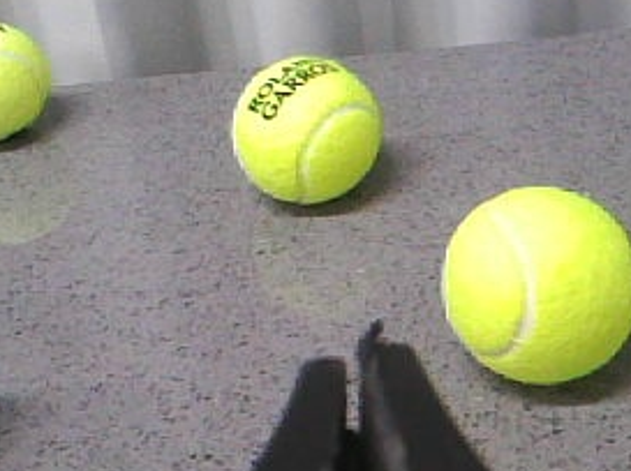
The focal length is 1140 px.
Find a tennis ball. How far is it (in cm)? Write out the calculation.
Location: (539, 285)
Edges: (542, 188), (542, 382)
Apparent span = 382 - 188 = 194 px
Real span: about 6.4 cm
Distance from the camera = focal length * real span / apparent span = 1140 * 6.4 / 194 = 37.6 cm
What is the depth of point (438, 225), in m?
0.50
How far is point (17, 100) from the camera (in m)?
0.61
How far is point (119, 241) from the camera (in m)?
0.52
